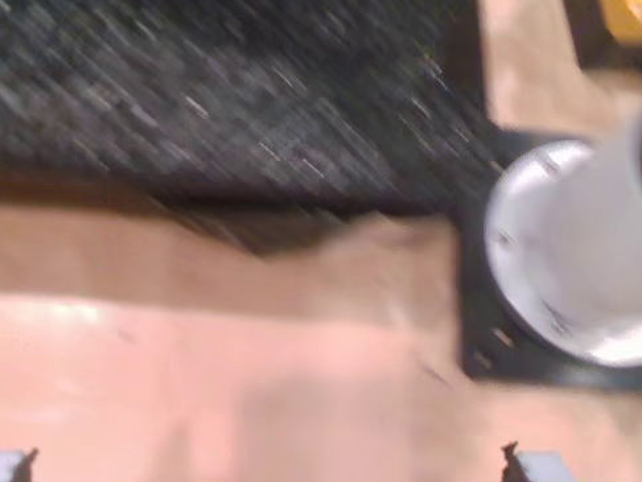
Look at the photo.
What's the depth of pixel [308, 48] in this frame? Use a full sentence. From where the picture was taken, pixel [308, 48] is about 13.5 inches away.
Between pixel [262, 110] and pixel [284, 235], what's the distance? Use a full sentence. As the crow flies, pixel [262, 110] to pixel [284, 235] is 3.4 inches.
how far between pixel [78, 412] and pixel [420, 127]
Use a full sentence. The distance separating pixel [78, 412] and pixel [420, 127] is roughly 7.8 inches.
So is pixel [271, 268] further from the camera than 10 inches, would you say? Yes.
Depth difference? pixel [284, 235] vs. pixel [53, 37]. Use a full sentence. The range offset of pixel [284, 235] beyond pixel [53, 37] is 3.0 inches.
